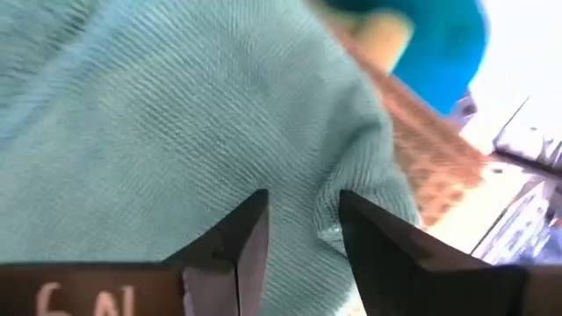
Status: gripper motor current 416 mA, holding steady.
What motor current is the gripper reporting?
416 mA
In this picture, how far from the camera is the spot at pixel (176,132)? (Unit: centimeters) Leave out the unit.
9.7
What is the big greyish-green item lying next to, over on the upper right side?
It is lying next to a brown strip with a bright blue object beyond it.
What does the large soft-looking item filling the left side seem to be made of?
Fabric
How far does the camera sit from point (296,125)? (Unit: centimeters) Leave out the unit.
10.1
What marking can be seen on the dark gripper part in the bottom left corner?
Pale letters or numbers
